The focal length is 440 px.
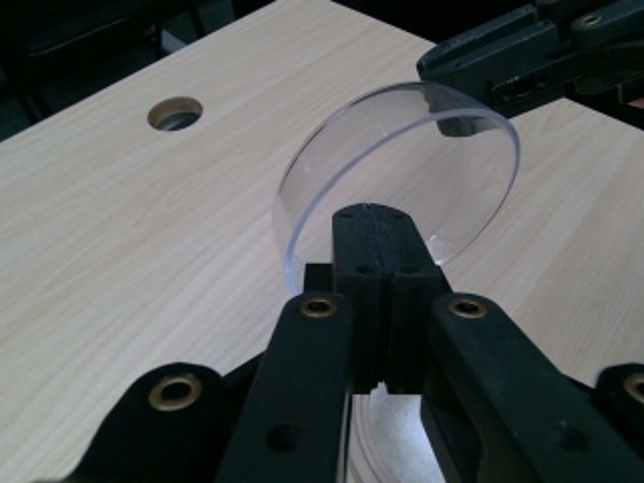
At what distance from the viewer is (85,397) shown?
0.823 ft

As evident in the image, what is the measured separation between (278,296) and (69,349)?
0.424 feet

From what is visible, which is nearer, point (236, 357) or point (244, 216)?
point (236, 357)

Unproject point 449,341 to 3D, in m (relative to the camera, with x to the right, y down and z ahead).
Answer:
(0.020, 0.016, 0.067)

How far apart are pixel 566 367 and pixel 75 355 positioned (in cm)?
29.1

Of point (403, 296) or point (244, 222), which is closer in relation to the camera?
point (403, 296)

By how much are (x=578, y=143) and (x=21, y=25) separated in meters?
1.044

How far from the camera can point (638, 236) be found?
301mm

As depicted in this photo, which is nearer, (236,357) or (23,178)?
(236,357)

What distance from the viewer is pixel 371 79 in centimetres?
42.1

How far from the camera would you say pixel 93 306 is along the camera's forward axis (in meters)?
0.285

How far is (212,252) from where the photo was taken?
307 millimetres

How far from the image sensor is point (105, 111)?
1.330ft

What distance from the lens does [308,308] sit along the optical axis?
7.7 centimetres

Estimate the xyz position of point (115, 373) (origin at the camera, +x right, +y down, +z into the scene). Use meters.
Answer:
(-0.120, 0.077, 0.258)

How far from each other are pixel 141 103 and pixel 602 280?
406 millimetres

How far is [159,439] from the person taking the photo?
53mm

